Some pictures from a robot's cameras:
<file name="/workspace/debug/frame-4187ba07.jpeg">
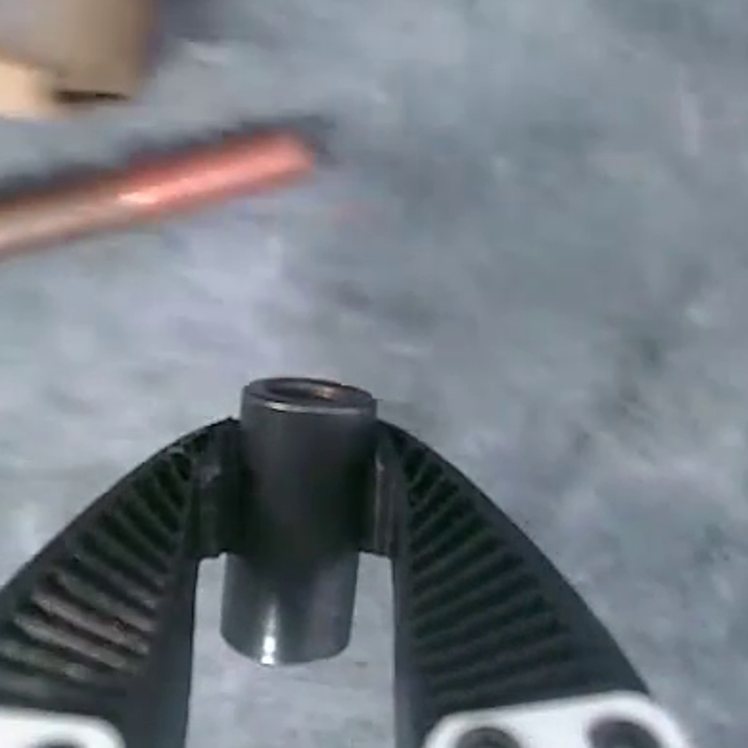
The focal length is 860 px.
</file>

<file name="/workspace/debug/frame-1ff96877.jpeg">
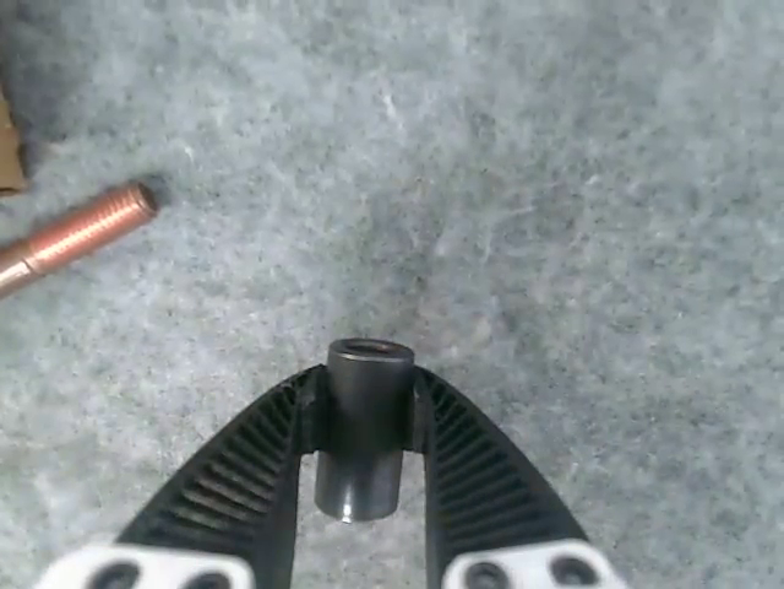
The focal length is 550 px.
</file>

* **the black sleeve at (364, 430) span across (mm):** 18
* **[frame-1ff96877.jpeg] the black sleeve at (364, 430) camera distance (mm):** 116
